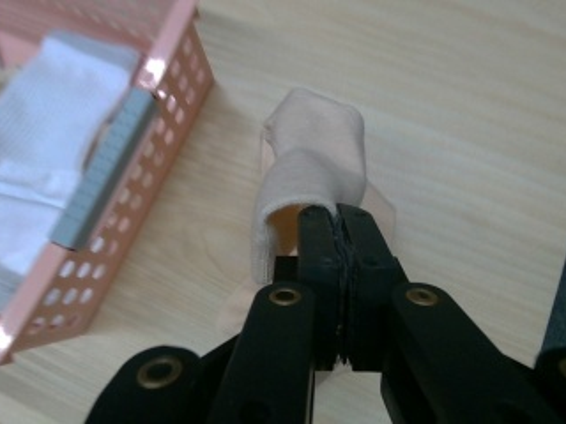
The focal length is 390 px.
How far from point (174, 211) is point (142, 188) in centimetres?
2.8

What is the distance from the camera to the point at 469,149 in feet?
0.81

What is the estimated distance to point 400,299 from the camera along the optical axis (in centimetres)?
7.0

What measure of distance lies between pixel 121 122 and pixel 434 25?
0.22 m

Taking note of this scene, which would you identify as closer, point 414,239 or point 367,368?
point 367,368

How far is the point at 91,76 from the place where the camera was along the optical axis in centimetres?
26.8

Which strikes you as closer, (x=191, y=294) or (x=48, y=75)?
(x=191, y=294)

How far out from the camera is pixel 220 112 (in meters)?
0.27

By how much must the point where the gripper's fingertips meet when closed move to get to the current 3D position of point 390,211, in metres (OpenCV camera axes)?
(0.054, -0.007, 0.127)

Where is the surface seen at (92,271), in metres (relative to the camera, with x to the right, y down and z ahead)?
(-0.105, 0.033, 0.217)

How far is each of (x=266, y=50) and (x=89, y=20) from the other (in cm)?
12.4

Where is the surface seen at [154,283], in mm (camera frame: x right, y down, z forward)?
(-80, 45, 245)

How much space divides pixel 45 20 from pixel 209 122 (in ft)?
0.49

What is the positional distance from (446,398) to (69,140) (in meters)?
0.27

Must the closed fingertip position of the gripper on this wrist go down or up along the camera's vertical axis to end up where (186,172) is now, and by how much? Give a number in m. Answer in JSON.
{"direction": "up", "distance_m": 0.033}

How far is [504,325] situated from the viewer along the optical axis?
8.72 inches

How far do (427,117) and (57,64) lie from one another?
25.5cm

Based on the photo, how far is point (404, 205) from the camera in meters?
0.24

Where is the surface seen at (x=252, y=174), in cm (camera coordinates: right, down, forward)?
(-2.0, -2.5, 25.5)

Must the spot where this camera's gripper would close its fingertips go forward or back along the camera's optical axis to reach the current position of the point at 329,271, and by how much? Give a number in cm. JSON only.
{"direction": "back", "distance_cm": 3.4}

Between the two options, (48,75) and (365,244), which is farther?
(48,75)

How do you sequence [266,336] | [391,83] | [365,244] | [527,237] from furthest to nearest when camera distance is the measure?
[391,83] > [527,237] > [365,244] > [266,336]

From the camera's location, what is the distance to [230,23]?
11.06 inches

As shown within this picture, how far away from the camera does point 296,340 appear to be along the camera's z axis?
0.06 meters

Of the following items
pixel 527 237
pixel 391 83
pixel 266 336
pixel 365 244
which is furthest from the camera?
pixel 391 83

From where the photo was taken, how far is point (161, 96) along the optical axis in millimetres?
210

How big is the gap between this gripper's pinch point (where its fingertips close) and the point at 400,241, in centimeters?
14.0
